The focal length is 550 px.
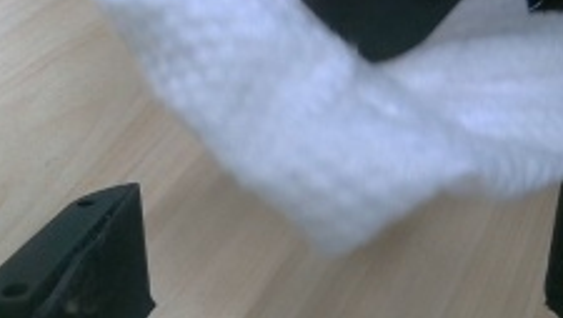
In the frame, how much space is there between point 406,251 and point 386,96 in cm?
7.3

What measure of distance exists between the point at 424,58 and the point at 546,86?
0.028 metres

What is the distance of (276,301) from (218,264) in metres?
0.020

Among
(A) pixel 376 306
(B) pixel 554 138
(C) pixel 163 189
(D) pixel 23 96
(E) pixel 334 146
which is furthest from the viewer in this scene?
(D) pixel 23 96

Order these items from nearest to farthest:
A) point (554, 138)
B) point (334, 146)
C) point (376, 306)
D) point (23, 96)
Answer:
point (334, 146), point (554, 138), point (376, 306), point (23, 96)

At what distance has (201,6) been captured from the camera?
0.091 meters

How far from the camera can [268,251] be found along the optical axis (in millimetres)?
156

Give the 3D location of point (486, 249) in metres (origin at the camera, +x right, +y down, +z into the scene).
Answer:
(0.061, 0.027, 0.159)

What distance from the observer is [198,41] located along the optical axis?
9.0 cm

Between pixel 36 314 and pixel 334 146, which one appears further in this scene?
pixel 334 146

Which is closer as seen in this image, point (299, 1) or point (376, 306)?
point (299, 1)

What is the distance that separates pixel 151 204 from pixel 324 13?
9.2 cm

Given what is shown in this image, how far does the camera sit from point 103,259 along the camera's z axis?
7.7cm

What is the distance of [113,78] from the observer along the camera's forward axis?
0.195 m

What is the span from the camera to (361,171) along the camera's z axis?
0.089 meters

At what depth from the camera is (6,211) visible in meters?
0.161

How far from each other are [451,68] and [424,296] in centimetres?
7.0

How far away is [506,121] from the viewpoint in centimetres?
10.8

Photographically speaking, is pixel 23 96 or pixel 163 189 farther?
pixel 23 96

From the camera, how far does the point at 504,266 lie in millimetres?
155

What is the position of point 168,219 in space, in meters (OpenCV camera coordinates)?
(-0.033, 0.018, 0.161)

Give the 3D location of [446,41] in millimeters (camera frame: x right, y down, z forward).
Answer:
(34, -24, 111)

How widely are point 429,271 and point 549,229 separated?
42 millimetres
